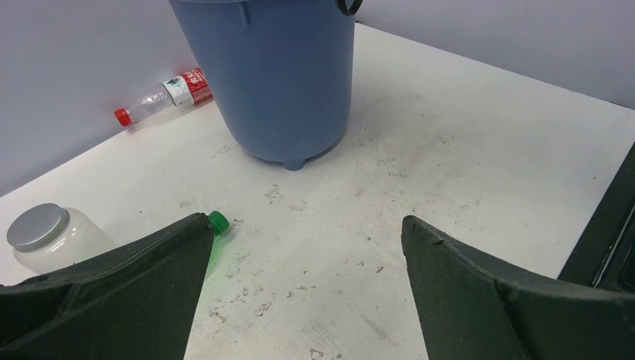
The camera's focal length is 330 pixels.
(1) Relative to the jar, is the camera's pointing error a leftward one?
Solution: no
(2) When laying out callouts, which side of the cap at [40, 224], left or right, is farther from the gripper?
Solution: left
